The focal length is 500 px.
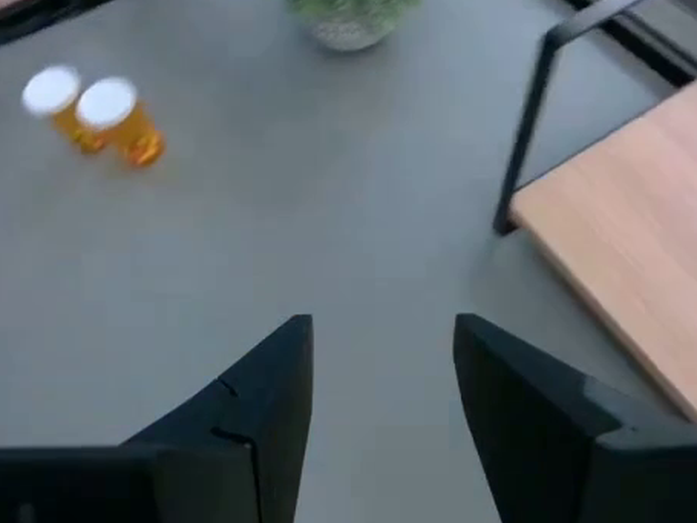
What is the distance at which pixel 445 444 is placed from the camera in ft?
1.04

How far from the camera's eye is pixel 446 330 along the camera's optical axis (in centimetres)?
34.8

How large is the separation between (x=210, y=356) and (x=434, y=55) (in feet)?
1.07

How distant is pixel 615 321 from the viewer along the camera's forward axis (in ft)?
0.96

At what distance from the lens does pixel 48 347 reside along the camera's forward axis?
0.38 metres

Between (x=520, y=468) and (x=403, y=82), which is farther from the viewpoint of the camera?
(x=403, y=82)

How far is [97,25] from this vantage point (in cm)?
52.9

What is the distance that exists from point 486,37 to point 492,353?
44.1cm

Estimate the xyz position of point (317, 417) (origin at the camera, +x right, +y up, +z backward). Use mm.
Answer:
(-21, -105, -335)

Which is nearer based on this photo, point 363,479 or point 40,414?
point 363,479

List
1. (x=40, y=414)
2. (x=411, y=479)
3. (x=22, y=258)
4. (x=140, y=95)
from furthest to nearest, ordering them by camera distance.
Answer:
(x=140, y=95) > (x=22, y=258) > (x=40, y=414) > (x=411, y=479)

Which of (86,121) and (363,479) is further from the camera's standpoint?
(86,121)

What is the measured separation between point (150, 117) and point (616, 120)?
411 mm

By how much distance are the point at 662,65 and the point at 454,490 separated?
1.229 ft

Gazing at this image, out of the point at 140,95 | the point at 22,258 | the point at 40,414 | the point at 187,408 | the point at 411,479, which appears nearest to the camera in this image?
the point at 187,408

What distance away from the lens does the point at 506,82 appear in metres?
0.43

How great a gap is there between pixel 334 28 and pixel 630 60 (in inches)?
10.08

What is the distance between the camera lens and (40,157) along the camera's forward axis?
46.6 centimetres

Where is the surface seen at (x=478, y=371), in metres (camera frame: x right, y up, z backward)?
(0.024, -0.020, -0.090)

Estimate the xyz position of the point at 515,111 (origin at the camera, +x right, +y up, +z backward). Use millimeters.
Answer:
(140, 126, -415)

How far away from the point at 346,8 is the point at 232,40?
0.16m

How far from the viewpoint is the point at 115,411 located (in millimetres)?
356

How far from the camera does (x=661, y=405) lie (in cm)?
30.9
